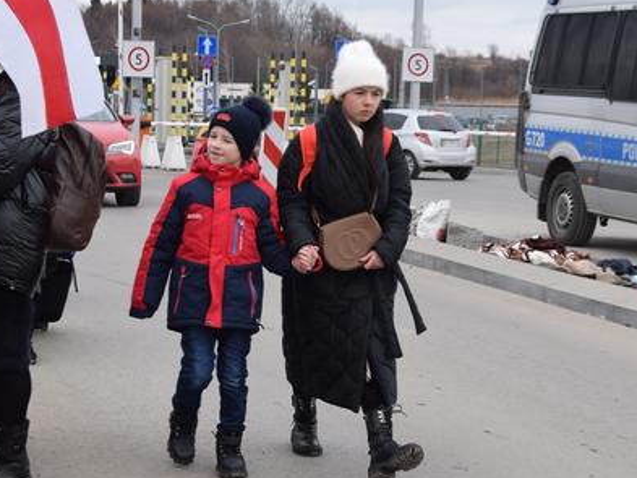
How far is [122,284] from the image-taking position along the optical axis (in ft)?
39.6

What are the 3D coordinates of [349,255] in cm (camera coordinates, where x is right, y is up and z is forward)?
(13, -7, 586)

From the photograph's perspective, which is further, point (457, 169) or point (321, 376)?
point (457, 169)

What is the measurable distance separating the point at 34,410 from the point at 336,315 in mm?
1993

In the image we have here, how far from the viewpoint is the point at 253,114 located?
19.7 feet

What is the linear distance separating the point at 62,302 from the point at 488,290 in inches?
189

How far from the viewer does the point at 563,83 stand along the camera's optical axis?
15.9 m

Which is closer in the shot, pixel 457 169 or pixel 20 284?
pixel 20 284

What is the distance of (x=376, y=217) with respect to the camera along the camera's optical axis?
6038mm

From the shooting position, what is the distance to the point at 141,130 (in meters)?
24.0

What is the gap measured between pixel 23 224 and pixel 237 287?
93 centimetres

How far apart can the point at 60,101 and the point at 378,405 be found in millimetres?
2118

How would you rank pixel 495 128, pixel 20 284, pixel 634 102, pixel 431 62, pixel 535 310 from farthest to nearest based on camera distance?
pixel 495 128
pixel 431 62
pixel 634 102
pixel 535 310
pixel 20 284

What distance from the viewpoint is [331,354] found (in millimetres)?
5936

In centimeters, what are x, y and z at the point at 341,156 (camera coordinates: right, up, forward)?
(9, 34, 593)

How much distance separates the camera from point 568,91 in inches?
619

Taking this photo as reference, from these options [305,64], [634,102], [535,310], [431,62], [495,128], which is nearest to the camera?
[535,310]

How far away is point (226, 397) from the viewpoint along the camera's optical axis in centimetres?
601

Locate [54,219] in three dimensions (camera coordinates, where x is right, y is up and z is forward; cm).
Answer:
(-101, 7, 555)

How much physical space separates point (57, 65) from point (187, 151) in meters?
40.4

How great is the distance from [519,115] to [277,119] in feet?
11.9

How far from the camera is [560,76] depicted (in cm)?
1595

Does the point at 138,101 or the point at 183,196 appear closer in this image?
the point at 183,196
